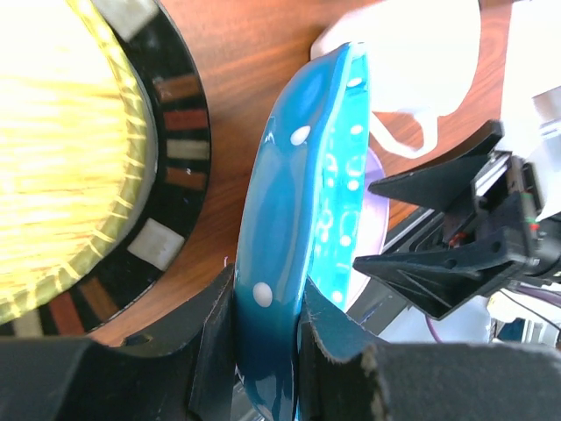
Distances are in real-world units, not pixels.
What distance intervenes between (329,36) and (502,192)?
0.610 feet

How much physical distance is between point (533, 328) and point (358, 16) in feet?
4.814

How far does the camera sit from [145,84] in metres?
0.199

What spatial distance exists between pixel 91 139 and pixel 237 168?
0.119m

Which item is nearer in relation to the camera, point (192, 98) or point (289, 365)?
point (289, 365)

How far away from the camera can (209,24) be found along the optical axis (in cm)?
23.2

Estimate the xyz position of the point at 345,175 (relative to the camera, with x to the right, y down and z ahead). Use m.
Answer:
(0.041, -0.026, 0.235)

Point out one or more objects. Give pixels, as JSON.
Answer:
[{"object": "blue dotted plate", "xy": [324, 175]}]

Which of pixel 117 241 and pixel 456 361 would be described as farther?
pixel 117 241

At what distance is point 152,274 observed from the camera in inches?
8.67

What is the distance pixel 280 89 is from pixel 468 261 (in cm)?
19.4

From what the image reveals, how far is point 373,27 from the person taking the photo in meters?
0.237

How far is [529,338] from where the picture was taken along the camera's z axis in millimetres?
1311

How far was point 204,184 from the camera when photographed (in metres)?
0.229

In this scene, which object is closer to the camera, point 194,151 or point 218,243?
point 194,151

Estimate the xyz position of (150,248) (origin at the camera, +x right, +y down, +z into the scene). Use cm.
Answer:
(-8.7, 2.3, 21.9)

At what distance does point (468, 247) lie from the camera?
227 millimetres

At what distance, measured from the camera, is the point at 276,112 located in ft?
0.372
